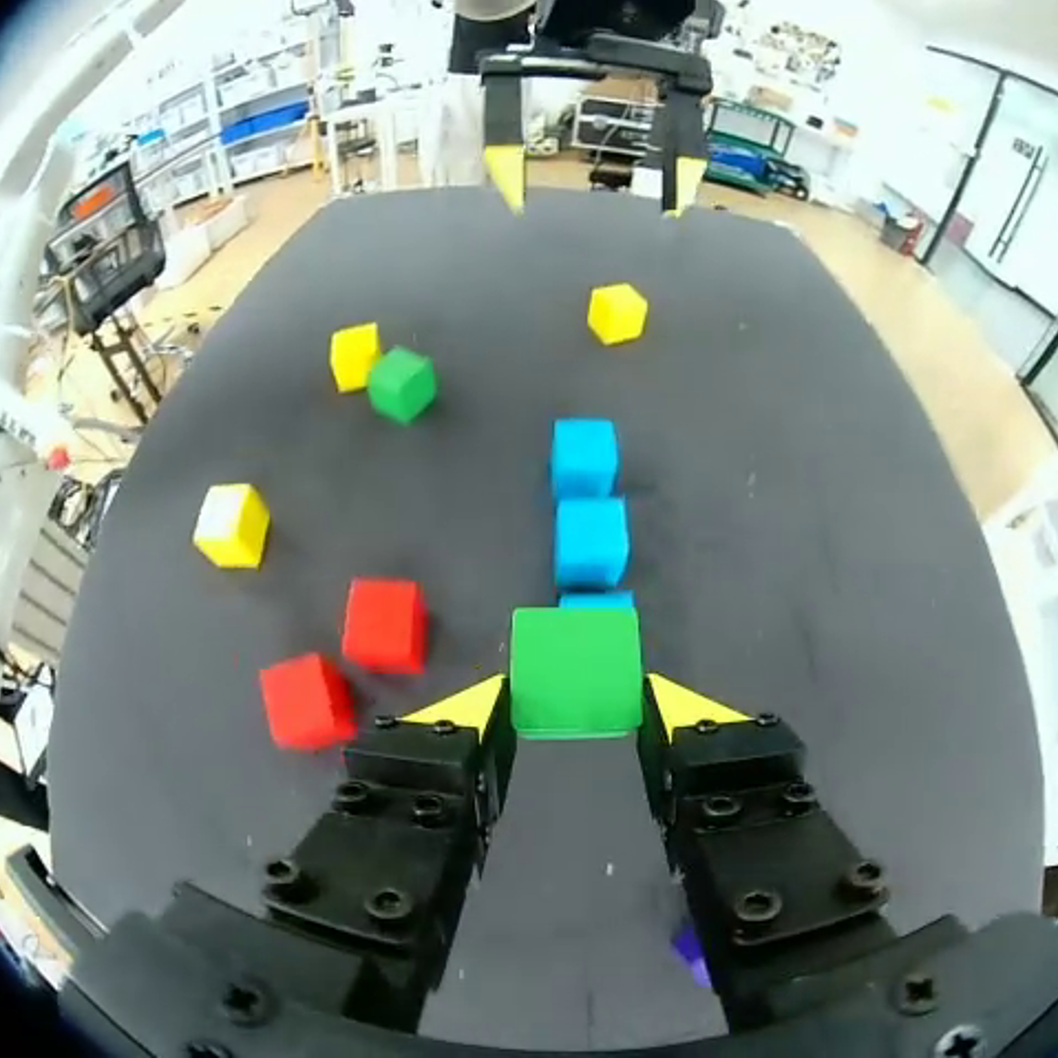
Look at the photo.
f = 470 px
[request] If this photo were mirrored horizontally, would the red cube near (x=385, y=626) appear to the right or left of the green cube near (x=575, y=659)?
[reply] right
[request] Suppose the green cube near (x=575, y=659) and the red cube near (x=385, y=626) were shifted, keeping their distances from the camera, so it looked straight through both. Which would be in front, the red cube near (x=385, y=626) or the green cube near (x=575, y=659)?
[reply] the green cube
[request] If this were one lens of a stereo pair, which would show the smaller disparity between left and right images: the green cube near (x=575, y=659) or the blue cube near (x=590, y=526)?
[reply] the blue cube
[request] Which side of the yellow cube near (x=233, y=526), left or right from the camera's view, can a gripper come in from sideways with no risk of bumping the green cube near (x=575, y=659)?
[reply] left
[request] Knock the blue cube near (x=590, y=526) into the red cube near (x=385, y=626): which way does the red cube near (x=385, y=626) go on camera, right or left?
[reply] left
